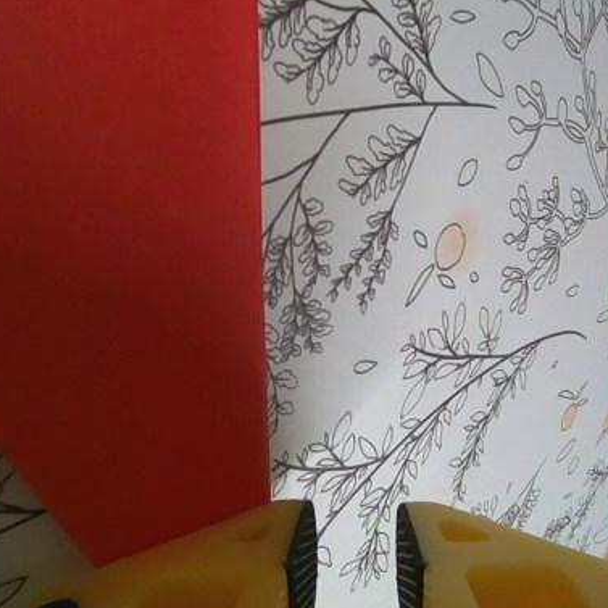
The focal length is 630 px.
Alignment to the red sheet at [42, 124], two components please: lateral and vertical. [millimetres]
left: 31 / up: 61
